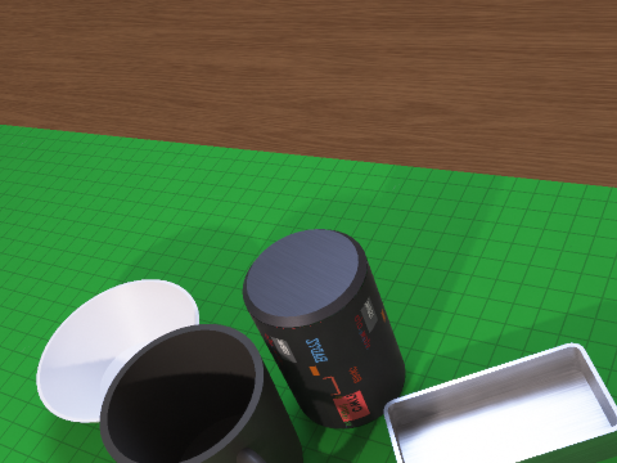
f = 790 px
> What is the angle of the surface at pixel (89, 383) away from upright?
about 41°
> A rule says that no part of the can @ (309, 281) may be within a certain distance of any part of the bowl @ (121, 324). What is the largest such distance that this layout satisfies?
about 0.060 m
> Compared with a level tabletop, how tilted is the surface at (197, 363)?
about 87°
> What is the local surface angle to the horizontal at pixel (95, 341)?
about 50°
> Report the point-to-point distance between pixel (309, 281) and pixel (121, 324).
about 0.211 m
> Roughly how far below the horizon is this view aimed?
about 41°
